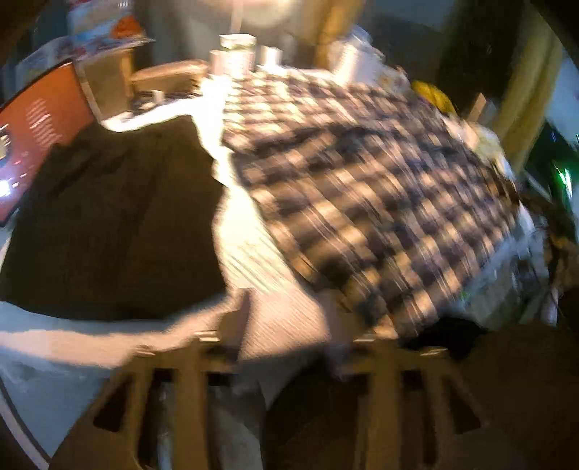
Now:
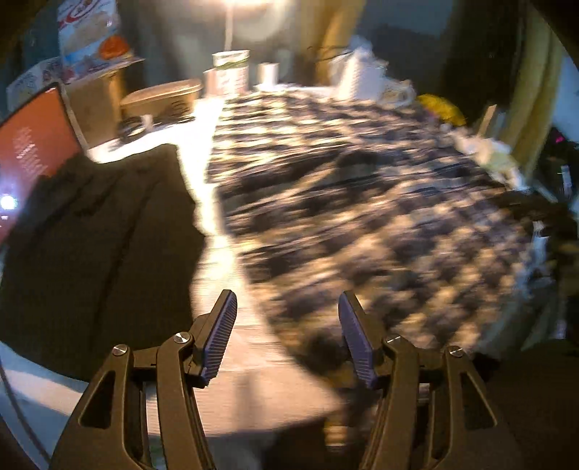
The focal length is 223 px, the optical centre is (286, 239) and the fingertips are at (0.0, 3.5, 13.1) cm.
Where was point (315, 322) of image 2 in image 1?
[320, 252]
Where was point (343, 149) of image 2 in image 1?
[343, 126]
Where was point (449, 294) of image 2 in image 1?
[433, 246]
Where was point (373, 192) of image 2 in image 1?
[367, 159]
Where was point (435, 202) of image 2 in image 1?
[423, 172]
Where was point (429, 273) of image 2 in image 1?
[415, 226]
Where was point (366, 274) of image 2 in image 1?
[361, 219]
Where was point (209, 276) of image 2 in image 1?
[227, 216]
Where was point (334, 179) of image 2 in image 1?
[334, 149]
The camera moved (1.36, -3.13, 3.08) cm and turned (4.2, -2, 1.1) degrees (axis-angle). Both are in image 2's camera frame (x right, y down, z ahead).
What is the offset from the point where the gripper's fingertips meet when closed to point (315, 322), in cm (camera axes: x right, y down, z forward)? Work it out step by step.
In image 1: (320, 252)
Lens distortion: too large to triangulate
Depth ~ 13.5 cm
Right of the camera ~ 1.8 cm
Down from the camera ~ 5.3 cm
From the fingertips = (right, down, depth) - fingertips = (1.8, 5.3, 13.5) - (0.0, 3.5, 13.1) = (1.8, 1.8, 0.4) cm
Is that point where the fingertips would close? no
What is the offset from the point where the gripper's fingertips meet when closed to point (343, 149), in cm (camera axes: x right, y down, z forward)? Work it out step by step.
In image 1: (343, 126)
Lens distortion: too large to triangulate
Depth ~ 22.1 cm
Right of the camera ~ 6.2 cm
Down from the camera ~ -9.8 cm
From the fingertips = (right, down, depth) - fingertips = (6.2, -9.8, 22.1) - (0.0, 3.5, 13.1) = (6.2, -13.3, 9.0) cm
Is that point where the fingertips would close? no
